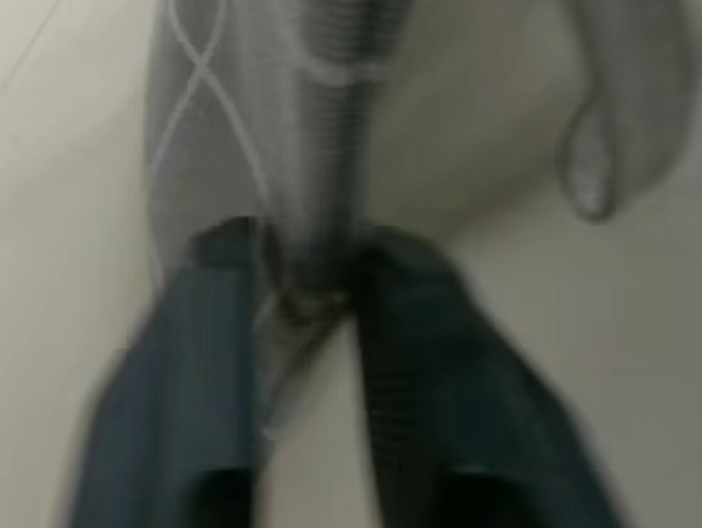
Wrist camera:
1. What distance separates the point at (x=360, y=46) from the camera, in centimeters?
6.4 centimeters
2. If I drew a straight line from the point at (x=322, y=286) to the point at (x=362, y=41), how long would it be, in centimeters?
3.1 centimeters
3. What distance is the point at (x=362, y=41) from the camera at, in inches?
2.5 inches
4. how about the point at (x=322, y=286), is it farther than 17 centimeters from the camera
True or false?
false
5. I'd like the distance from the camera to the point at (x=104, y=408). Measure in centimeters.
6.7 centimeters
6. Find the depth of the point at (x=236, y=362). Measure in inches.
2.6 inches
